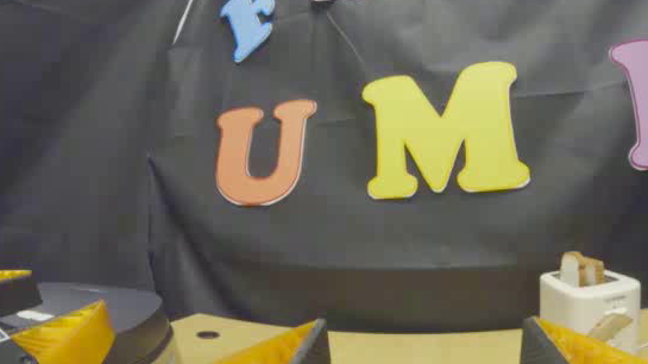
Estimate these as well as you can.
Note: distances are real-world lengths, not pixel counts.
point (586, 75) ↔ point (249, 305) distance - 1049 millimetres
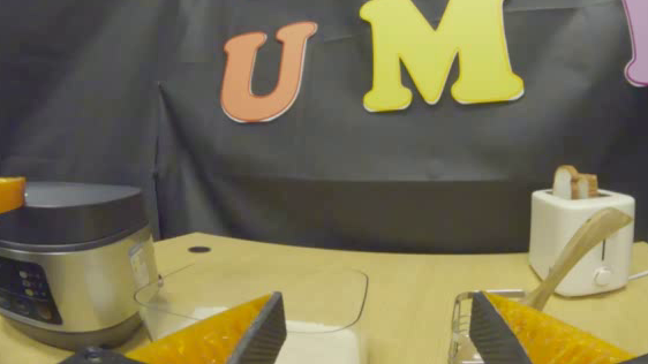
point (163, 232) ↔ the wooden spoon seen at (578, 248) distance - 1356 millimetres
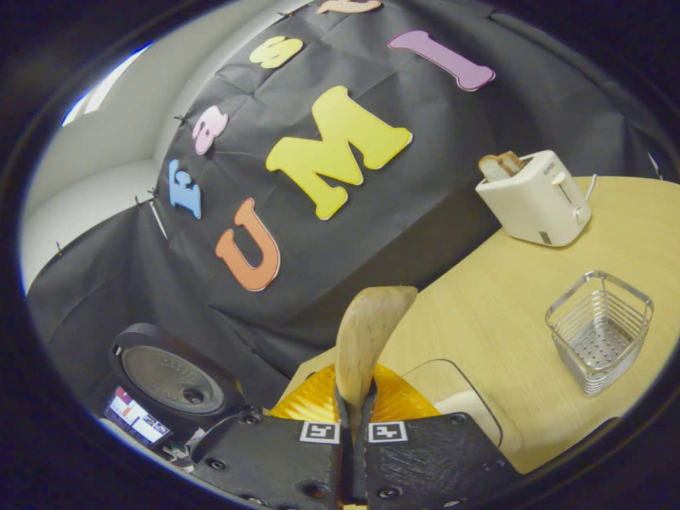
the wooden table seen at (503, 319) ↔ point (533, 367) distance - 139 millimetres
